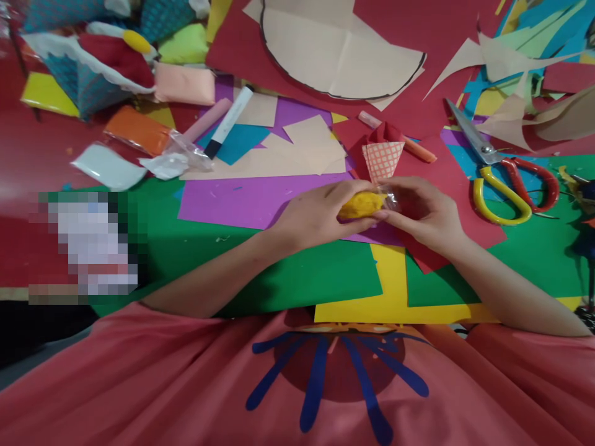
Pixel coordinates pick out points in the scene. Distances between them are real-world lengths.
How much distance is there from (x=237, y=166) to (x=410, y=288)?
1.033 feet

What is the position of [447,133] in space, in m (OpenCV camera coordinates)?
(0.194, -0.157, 0.219)

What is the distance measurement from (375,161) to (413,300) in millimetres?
250

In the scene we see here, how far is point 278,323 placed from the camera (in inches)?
10.50

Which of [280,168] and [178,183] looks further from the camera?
[178,183]

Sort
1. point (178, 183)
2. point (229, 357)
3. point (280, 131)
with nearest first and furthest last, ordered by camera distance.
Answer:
point (229, 357)
point (280, 131)
point (178, 183)

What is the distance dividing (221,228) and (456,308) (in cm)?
35.4

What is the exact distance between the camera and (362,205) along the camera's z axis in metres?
0.190

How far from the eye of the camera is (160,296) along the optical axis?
0.259 metres

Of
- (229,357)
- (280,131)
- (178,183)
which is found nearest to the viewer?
(229,357)

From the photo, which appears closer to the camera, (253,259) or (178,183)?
(253,259)

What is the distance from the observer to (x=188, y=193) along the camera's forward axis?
11.62 inches

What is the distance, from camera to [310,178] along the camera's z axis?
0.844ft

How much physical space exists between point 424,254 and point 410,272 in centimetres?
3.7

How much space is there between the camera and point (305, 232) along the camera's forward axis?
0.195 meters

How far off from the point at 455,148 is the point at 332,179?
170mm

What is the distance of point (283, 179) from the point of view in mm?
265

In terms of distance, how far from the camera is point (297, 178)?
261mm

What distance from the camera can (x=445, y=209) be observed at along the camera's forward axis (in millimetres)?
155

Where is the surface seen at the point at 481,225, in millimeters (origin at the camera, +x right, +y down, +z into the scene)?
(245, 5, 213)

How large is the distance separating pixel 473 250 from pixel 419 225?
0.243ft

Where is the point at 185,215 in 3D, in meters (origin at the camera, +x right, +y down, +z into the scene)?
(-0.137, -0.012, 0.297)
